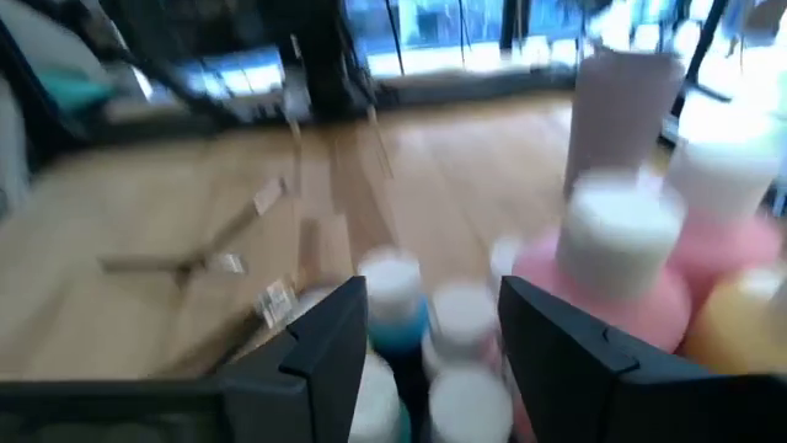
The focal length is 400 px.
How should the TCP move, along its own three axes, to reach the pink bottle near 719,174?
right: 88 mm, up: 27 mm, forward: 24 mm
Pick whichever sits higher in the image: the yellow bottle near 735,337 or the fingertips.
the fingertips
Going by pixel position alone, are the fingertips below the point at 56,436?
no
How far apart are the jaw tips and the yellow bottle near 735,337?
79 mm
